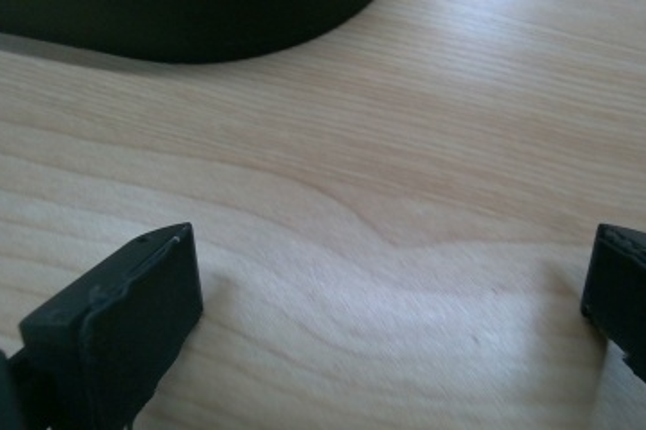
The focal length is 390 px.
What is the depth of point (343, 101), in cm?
12.6
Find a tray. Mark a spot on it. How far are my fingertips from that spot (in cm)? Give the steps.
Where the fingertips would meet: pixel (387, 237), depth ≈ 11.2 cm
Tray: pixel (173, 27), depth ≈ 12.0 cm
Ahead = object depth − fingertip depth = 12.0 − 11.2 = 0.8 cm
Right of the fingertips ≈ -6.5 cm
Down from the fingertips ≈ -6.4 cm
Straight-line distance = √(ahead² + right² + down²) = √(0.8² + (-6.5)² + (-6.4)²) = 9.2 cm
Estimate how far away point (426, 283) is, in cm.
10.0
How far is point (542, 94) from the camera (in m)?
0.127
